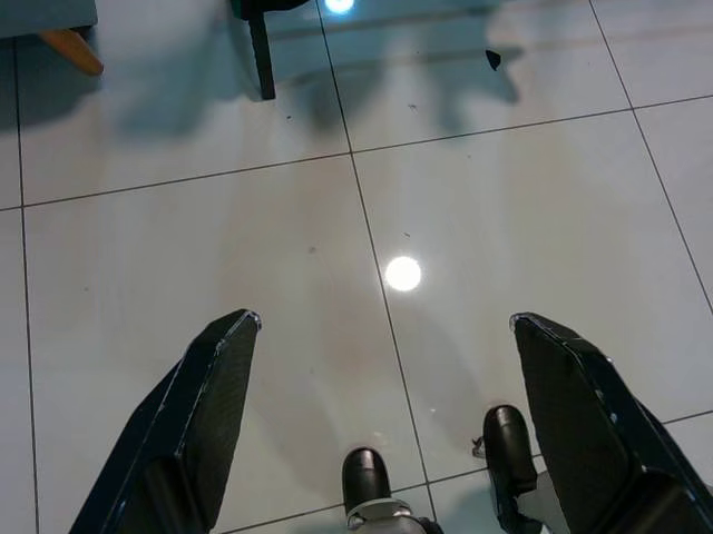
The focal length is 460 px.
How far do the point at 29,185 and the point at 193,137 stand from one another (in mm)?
292

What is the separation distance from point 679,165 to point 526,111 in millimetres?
315

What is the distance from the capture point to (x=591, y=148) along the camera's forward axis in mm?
880

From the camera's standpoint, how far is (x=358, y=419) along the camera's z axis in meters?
0.701

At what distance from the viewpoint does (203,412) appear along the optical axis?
77 mm

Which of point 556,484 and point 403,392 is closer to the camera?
point 556,484

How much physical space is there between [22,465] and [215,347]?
794 millimetres

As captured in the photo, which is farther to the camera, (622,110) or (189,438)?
(622,110)

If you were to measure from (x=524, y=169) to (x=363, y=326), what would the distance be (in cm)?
42.9

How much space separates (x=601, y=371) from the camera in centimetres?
8.2

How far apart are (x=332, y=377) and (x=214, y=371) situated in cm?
65.5

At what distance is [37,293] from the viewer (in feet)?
2.403

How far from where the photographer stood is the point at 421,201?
0.821m

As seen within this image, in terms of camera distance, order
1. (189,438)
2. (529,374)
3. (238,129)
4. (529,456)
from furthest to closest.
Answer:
(238,129), (529,456), (529,374), (189,438)

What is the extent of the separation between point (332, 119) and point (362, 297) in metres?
0.343

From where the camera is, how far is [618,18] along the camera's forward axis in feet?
3.124

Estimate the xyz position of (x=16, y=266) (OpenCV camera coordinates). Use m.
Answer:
(-0.565, 0.001, 0.744)

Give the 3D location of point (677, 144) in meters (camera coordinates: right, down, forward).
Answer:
(0.627, -0.241, 0.894)

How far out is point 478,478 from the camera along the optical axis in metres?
0.690

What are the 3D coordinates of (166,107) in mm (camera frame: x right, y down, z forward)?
(-362, -297, 847)

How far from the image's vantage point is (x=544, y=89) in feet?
2.956

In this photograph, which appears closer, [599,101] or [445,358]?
[445,358]

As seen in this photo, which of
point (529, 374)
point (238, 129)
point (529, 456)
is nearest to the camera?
point (529, 374)
